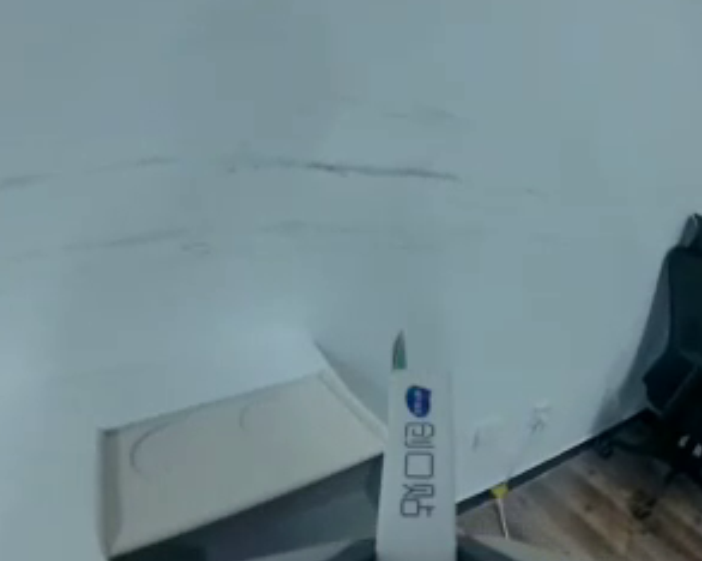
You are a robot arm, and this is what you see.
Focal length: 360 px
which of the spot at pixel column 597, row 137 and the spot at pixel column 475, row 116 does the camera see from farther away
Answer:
The spot at pixel column 597, row 137.
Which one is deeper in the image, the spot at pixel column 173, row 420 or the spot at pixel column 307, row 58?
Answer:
The spot at pixel column 307, row 58.
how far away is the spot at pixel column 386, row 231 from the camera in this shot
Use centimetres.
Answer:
66.6 cm.
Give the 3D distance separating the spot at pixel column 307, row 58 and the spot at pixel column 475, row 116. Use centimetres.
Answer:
32.4 cm.
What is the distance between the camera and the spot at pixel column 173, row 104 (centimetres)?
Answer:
49.2 cm.
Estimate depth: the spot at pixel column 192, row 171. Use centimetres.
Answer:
52.6 cm.
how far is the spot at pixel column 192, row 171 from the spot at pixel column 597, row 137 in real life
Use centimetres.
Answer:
90.3 cm.
